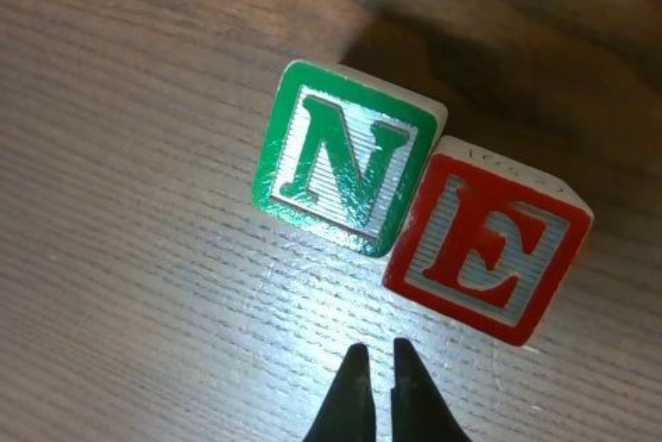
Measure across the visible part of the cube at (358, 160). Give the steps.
Actual size ≈ 2.9 cm
Opposite edges: (270, 125), (417, 184)
Size in the image = √((417 − 270)² + (184 − 125)²) = 158 px
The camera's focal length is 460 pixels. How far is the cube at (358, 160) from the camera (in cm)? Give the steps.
Distance = focal length × actual size / size in the image = 460 × 2.9 / 158 = 8.4 cm
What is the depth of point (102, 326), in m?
0.145
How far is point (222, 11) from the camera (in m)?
0.111
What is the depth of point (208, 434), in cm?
14.7
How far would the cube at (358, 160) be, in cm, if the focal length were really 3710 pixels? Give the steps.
Distance = focal length × actual size / size in the image = 3710 × 2.9 / 158 = 68.1 cm
